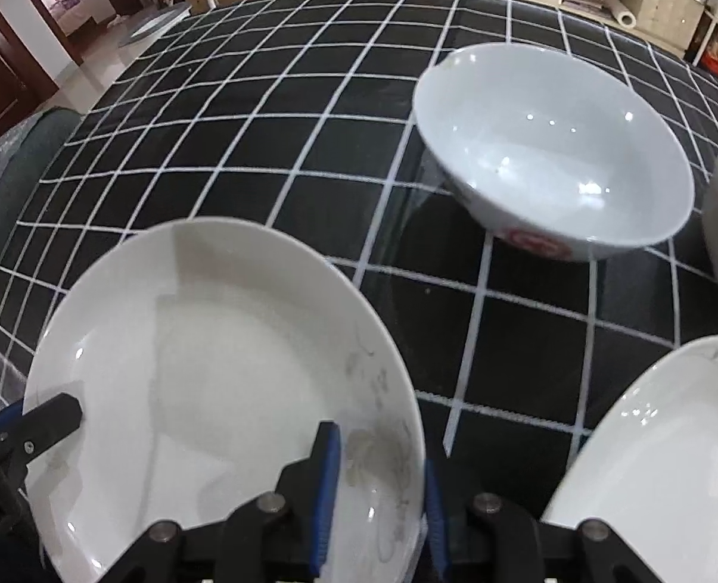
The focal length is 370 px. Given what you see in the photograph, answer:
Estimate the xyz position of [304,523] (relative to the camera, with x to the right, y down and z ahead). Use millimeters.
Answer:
(-13, 51, 68)

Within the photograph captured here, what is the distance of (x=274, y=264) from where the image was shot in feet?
0.432

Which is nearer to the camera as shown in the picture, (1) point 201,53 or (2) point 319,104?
(2) point 319,104

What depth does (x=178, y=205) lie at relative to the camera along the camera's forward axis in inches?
7.07

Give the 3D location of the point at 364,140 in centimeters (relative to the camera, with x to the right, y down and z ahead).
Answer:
(0.2, -7.8, 17.6)

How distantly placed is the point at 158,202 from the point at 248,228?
3.79 inches

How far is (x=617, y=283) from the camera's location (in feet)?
0.422

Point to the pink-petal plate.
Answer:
(692, 471)

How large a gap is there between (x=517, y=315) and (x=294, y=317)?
0.275 ft

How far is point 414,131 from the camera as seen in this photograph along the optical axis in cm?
17.5

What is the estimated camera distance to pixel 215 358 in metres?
0.134

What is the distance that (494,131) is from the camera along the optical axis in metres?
0.134

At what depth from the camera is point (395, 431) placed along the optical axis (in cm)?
10.1

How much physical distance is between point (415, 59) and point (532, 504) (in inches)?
9.94

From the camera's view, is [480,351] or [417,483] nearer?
[417,483]

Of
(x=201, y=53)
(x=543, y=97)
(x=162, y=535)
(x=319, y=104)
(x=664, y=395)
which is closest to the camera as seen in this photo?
(x=162, y=535)

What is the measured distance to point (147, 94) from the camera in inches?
9.83

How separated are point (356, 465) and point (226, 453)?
0.050 m
